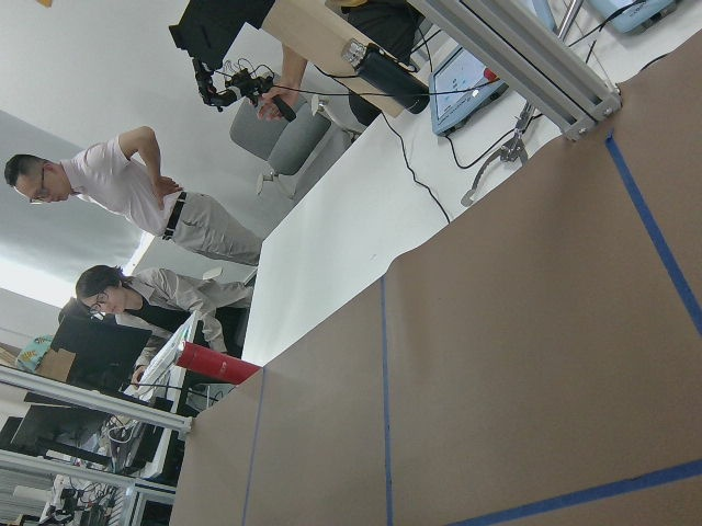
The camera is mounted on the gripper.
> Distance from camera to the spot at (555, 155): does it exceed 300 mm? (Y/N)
Y.
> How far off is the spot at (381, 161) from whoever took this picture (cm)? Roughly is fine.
127 cm.
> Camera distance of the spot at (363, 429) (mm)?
721 mm.
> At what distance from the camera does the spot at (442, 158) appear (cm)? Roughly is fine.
104 cm.
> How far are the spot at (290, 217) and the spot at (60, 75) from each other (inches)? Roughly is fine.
70 in.
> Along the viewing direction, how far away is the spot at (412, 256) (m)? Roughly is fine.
0.78 m.
